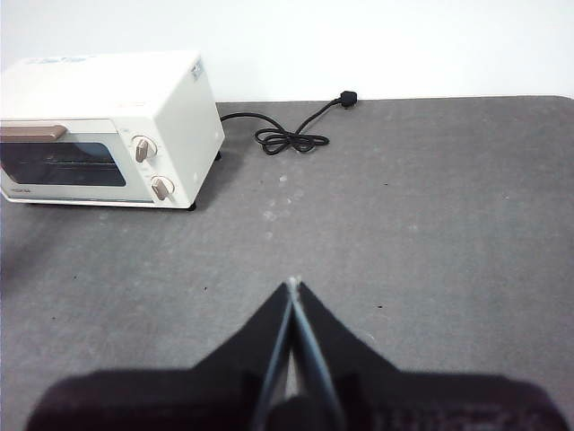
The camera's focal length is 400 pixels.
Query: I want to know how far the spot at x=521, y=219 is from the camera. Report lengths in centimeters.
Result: 60.6 centimeters
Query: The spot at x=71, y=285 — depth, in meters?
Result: 0.611 meters
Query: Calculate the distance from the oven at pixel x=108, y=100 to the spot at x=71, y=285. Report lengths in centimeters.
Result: 28.1 centimeters
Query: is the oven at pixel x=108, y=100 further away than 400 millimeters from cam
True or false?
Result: true
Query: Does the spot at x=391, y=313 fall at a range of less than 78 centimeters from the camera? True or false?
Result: true
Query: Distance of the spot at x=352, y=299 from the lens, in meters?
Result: 0.545 meters
